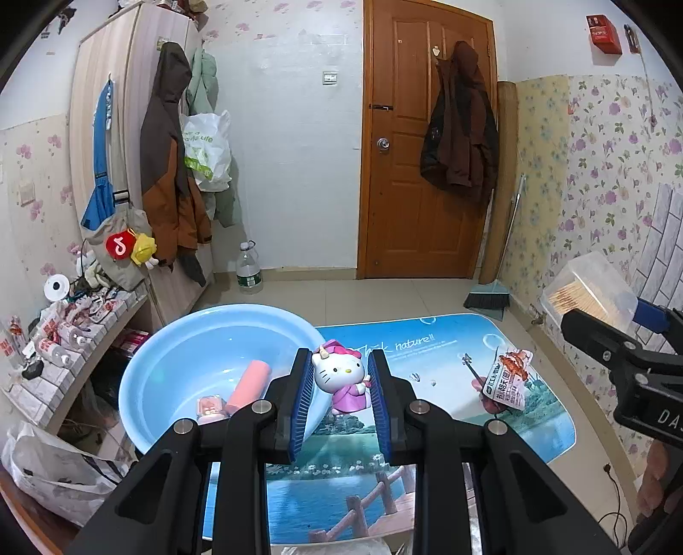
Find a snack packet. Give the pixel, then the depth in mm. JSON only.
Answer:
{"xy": [508, 378], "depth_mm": 345}

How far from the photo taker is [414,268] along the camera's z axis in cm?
180.7

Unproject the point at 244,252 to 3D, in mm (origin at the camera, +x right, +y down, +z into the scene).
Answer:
(-601, -227, 1549)

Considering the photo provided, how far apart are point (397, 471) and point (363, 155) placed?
1.54 m

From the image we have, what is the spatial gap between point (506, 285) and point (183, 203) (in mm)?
1931

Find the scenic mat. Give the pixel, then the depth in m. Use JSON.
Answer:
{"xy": [445, 377], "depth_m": 0.371}

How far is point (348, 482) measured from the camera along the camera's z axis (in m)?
0.23

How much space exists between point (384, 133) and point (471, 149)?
1.698ft

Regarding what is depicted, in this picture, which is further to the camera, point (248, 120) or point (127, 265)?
point (248, 120)

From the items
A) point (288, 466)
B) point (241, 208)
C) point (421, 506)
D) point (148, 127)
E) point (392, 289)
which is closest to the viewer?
point (421, 506)

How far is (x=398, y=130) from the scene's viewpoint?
1.33 m

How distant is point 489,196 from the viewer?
1.45 metres

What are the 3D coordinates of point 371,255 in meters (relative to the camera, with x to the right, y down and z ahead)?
(0.204, -0.221, 1.744)

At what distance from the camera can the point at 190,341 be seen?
332 mm

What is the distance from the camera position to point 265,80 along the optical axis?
1.13 metres

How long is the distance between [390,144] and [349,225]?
579mm

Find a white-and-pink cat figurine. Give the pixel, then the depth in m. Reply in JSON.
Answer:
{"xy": [344, 376], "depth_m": 0.113}

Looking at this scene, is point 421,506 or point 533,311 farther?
point 533,311

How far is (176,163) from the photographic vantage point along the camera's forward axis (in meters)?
0.77

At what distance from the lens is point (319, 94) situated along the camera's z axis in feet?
3.96

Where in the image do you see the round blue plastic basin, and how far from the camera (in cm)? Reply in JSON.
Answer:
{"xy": [188, 367], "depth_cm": 32.4}
